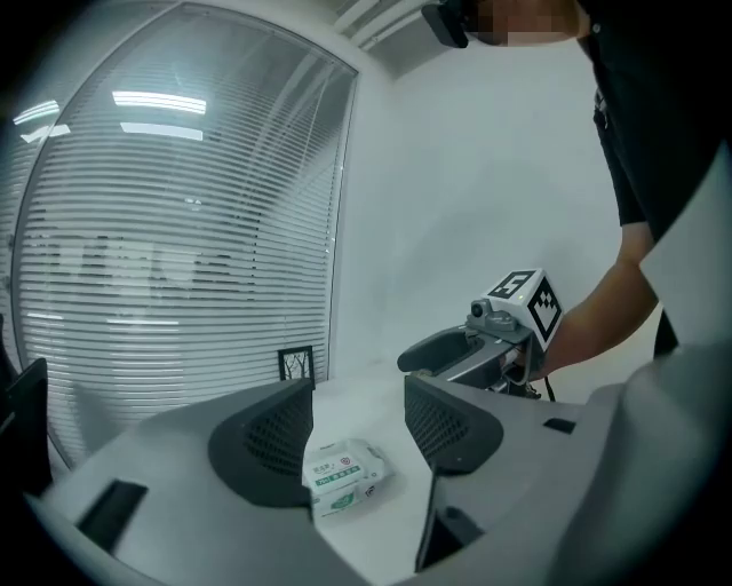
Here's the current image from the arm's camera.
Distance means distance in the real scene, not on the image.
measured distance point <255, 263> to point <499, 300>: 22.5in
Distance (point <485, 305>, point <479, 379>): 3.8in
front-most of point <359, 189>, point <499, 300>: point <499, 300>
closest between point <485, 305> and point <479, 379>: point <479, 379>
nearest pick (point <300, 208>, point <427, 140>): point <300, 208>
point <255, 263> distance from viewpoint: 18.1in
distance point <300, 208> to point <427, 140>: 27.5in
